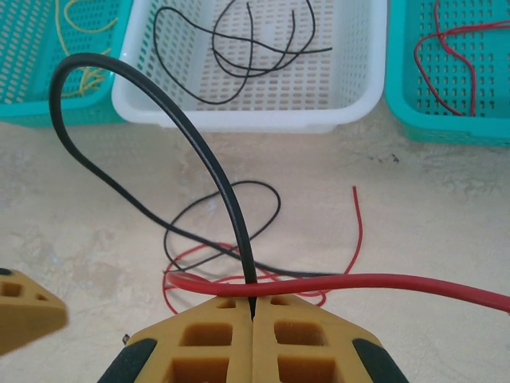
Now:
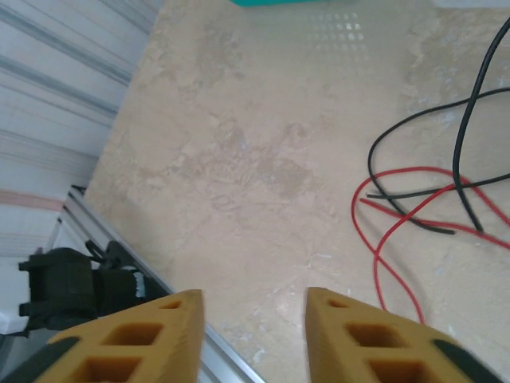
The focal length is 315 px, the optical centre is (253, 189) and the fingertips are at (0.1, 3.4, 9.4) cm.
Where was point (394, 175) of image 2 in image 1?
[188, 255]
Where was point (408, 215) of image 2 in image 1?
[201, 283]
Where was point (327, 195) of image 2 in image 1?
[142, 285]
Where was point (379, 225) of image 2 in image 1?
[187, 297]
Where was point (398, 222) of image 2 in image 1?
[199, 290]
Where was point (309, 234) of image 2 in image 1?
[133, 324]
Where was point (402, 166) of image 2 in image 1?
[191, 247]
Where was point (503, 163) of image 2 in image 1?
[257, 222]
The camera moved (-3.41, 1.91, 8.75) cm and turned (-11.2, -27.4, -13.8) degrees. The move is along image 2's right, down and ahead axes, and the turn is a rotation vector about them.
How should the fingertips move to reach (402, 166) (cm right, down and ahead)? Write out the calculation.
In image 1: (191, 247)
Lens distortion: small
Without the rotation = (191, 247) rotated by (11.2, 27.4, 13.8) degrees = (339, 187)
Shift in x = 339 - 402 = -63 px
Pixels from centre = 339 - 253 = 86 px
Depth = (focal length · move right - pixels from centre · move ahead) / shift = (315 · (-3.41) - 86 · 8.75) / (-63) = (-1074.15 - 752.5) / (-63) = -1826.65 / (-63) = 29.0 cm
Right of the camera = (x - centre x) · depth / focal length = (402 - 253) · 29.0 / 315 = 13.7 cm
Down from the camera = (y - centre y) · depth / focal length = (166 - 189) · 29.0 / 315 = -2.1 cm
Offset = (right, down, depth) - fingertips = (13.7, -2.1, 29.0) - (0.1, 3.4, 9.4) = (13.6, -5.5, 19.6) cm
Between the fingers? no
